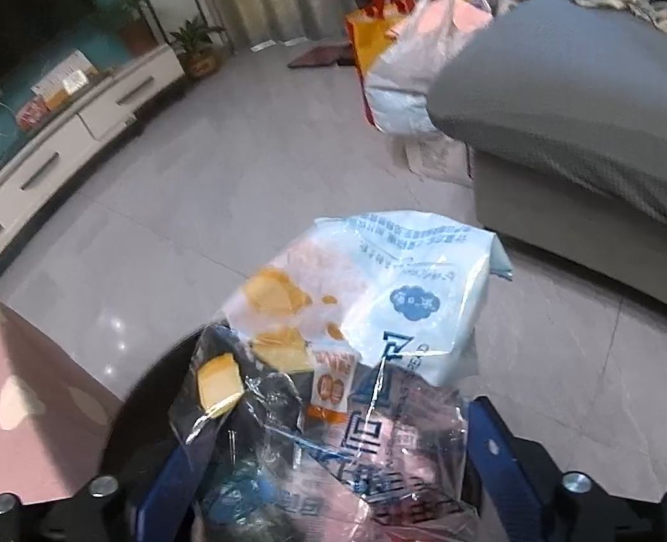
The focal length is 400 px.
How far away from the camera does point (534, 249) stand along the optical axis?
2.361ft

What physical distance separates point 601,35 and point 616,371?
1.860ft

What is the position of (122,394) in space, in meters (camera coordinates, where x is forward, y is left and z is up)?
(0.763, 0.474, -0.266)

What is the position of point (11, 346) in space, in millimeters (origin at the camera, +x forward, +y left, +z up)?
(331, 364, -76)

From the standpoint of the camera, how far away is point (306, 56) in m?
1.779

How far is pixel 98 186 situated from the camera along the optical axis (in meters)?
1.520

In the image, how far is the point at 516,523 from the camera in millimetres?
66

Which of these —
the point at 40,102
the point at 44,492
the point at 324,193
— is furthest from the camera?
the point at 40,102

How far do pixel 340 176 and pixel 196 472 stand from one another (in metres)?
0.993

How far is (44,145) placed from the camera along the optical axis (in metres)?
1.366

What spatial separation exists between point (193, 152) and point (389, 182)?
0.841 m

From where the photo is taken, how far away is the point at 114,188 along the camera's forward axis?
56.80 inches

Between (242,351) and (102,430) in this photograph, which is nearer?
(242,351)

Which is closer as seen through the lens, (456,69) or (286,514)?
(286,514)

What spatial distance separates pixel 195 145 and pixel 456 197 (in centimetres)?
105.5

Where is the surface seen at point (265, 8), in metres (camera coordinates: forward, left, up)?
(1.976, 0.413, 1.583)

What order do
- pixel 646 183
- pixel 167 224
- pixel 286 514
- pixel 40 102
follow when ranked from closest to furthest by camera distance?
1. pixel 286 514
2. pixel 646 183
3. pixel 167 224
4. pixel 40 102

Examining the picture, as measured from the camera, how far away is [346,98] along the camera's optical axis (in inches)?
53.28

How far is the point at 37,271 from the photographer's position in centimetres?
125.2

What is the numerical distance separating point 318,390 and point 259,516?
1.47 inches

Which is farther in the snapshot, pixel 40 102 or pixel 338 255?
pixel 40 102

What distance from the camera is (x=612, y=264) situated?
50.1 centimetres

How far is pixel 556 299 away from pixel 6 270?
2063 mm
